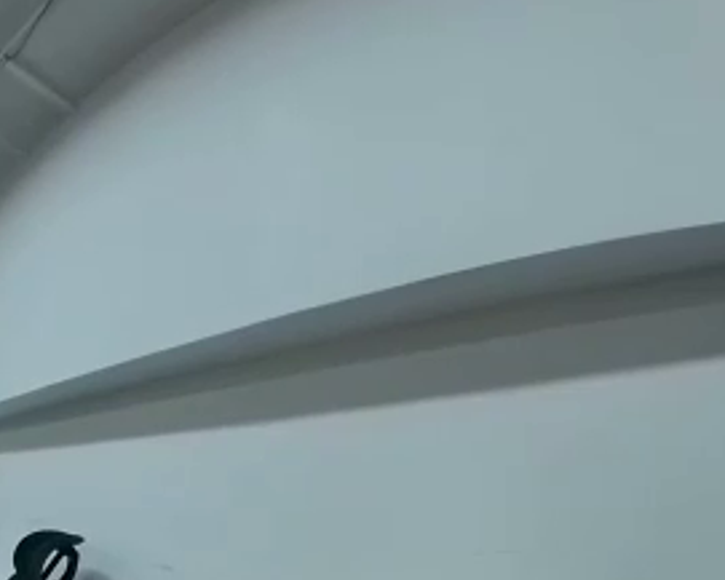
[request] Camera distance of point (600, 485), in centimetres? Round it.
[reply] 60 cm.
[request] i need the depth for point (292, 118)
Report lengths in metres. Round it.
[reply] 0.99 m.
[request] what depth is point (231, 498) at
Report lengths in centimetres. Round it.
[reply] 75 cm.
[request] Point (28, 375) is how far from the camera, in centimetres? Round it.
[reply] 96 cm.
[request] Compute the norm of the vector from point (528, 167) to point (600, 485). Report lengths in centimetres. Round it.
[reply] 52 cm.
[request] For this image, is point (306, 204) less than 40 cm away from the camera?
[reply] No.
